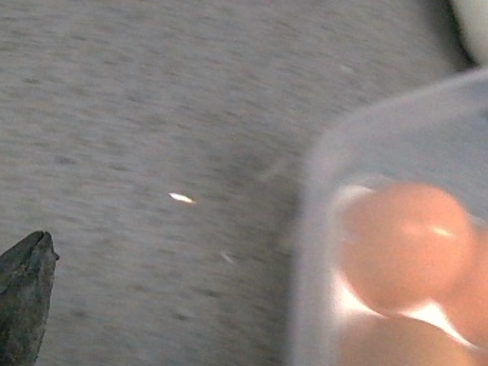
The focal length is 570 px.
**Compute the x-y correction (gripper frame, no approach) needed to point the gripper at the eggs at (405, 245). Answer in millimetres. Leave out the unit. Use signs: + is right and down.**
[42, 43]

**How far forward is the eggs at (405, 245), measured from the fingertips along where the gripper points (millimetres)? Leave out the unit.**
56

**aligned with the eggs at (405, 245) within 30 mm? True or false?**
false

